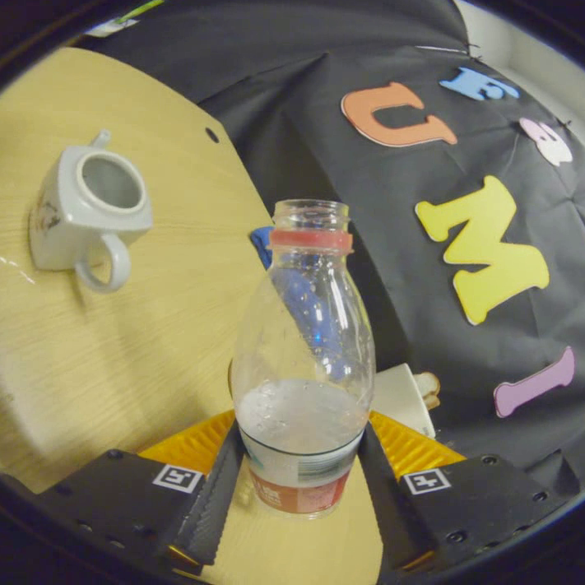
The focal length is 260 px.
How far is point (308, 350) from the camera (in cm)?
9.2
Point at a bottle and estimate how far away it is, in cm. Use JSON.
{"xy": [304, 355], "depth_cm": 9.2}
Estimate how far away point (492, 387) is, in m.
0.505
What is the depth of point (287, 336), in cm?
9.3
